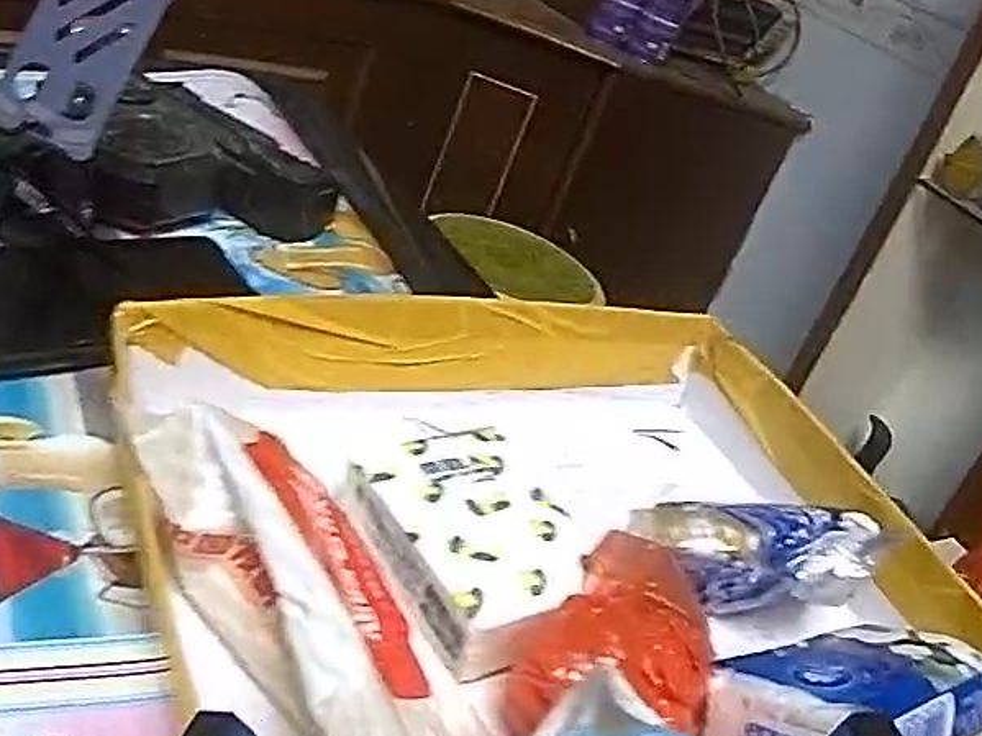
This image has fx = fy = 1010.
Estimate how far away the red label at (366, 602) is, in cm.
25.8
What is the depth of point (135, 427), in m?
0.23
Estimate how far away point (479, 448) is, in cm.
31.1
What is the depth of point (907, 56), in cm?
142.0
